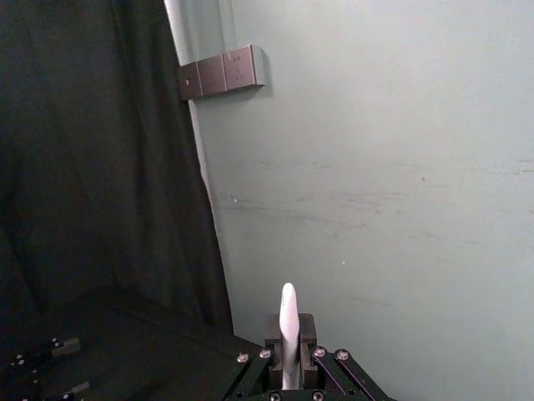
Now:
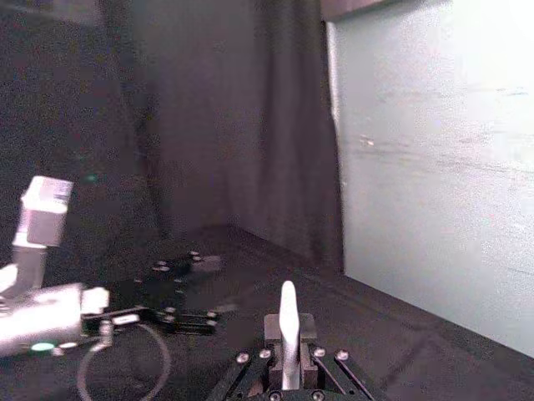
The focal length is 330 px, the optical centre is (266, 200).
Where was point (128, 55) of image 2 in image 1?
out of view
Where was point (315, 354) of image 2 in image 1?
on the gripper
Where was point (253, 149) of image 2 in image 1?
[130, 214]
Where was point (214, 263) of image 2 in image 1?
[74, 345]
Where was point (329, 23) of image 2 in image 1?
[190, 102]
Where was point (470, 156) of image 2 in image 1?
[305, 211]
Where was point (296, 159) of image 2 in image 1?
[173, 219]
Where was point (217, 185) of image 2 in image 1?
[96, 251]
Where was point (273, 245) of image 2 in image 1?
[151, 305]
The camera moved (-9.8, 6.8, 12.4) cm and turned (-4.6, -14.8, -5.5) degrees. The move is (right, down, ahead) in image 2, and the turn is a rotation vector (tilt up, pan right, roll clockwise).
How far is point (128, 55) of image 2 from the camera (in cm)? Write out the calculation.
In image 1: out of view, so can't triangulate
Estimated depth ≈ 67.5 cm
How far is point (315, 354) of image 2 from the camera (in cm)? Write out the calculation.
In image 1: it moves with the camera, so can't triangulate
Estimated depth ≈ 13.4 cm
